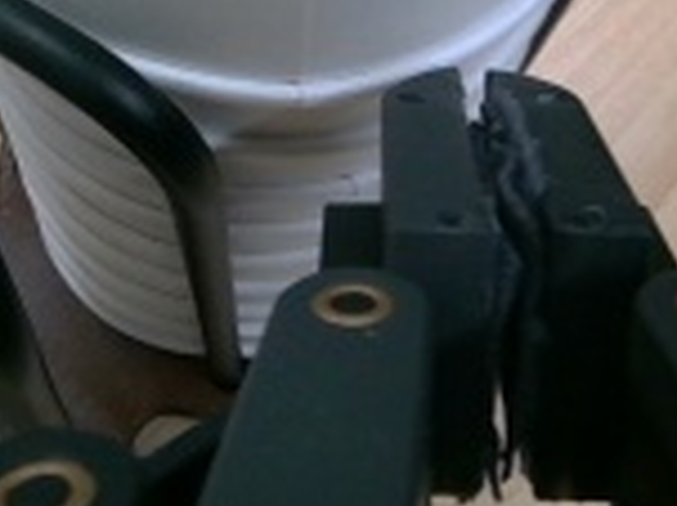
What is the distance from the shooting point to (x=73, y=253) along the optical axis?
0.179m

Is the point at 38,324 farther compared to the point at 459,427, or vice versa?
the point at 38,324

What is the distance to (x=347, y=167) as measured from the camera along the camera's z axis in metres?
0.111

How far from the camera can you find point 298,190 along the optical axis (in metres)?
0.115

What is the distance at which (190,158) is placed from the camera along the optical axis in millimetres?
108

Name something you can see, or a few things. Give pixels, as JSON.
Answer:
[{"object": "stacked cup rims", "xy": [168, 253]}, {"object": "holder wire", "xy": [51, 42]}]

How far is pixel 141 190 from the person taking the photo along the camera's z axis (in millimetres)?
132

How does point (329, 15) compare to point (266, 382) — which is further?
point (329, 15)

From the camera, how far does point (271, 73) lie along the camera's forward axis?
10.2 centimetres

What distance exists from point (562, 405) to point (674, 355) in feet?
0.058

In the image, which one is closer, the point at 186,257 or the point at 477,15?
the point at 477,15

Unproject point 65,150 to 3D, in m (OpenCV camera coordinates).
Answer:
(-0.037, -0.014, 0.132)

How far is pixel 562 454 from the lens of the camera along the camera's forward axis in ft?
0.285

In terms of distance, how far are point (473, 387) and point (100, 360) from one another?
0.137 metres

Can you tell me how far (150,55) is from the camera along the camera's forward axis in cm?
10.2

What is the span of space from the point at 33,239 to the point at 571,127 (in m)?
0.148

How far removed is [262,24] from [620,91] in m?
0.182

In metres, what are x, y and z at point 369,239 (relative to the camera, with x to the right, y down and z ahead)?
(0.003, -0.001, 0.093)
